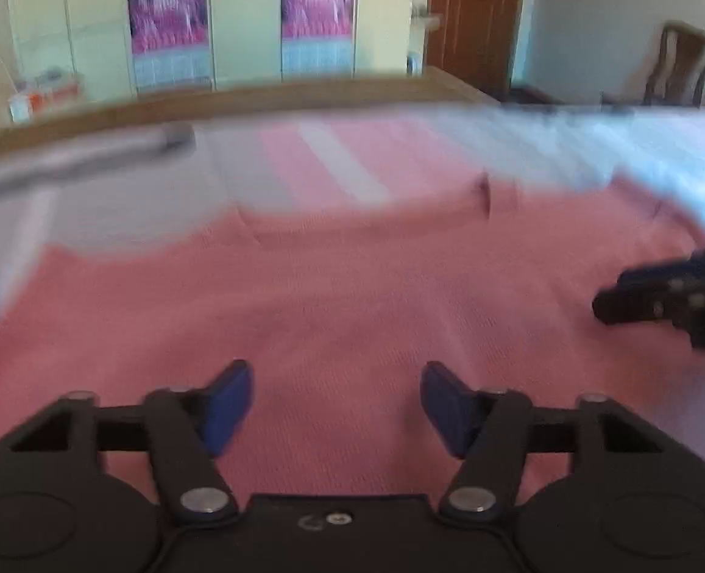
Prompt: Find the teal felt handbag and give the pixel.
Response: not visible

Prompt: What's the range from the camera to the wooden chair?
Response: 189.2 centimeters

